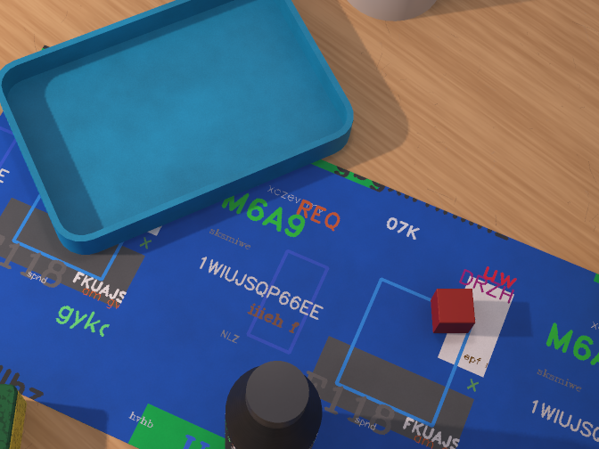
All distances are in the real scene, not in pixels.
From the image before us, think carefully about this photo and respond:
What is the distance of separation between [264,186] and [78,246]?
0.126 meters

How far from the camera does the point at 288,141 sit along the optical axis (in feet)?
2.321

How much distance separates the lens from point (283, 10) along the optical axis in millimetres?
740

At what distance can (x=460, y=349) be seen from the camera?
26.09 inches

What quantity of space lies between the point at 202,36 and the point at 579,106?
0.262 m

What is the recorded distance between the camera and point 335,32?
29.41 inches

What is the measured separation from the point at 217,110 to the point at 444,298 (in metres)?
0.197

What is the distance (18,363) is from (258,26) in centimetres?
28.1

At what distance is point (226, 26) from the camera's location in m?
0.739

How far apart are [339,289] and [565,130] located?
19.5 centimetres

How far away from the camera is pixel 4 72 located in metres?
0.692

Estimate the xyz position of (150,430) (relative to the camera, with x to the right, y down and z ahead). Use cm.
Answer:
(-8.8, 12.2, 63.0)

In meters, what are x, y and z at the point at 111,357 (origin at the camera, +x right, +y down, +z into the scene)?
(-0.114, 0.081, 0.646)

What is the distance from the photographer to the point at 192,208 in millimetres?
681

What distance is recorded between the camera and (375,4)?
74.0 cm

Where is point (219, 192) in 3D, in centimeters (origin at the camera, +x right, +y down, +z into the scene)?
(-5.1, -2.0, 67.8)

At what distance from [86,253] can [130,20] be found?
0.534 feet

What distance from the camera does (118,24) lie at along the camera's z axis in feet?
2.334
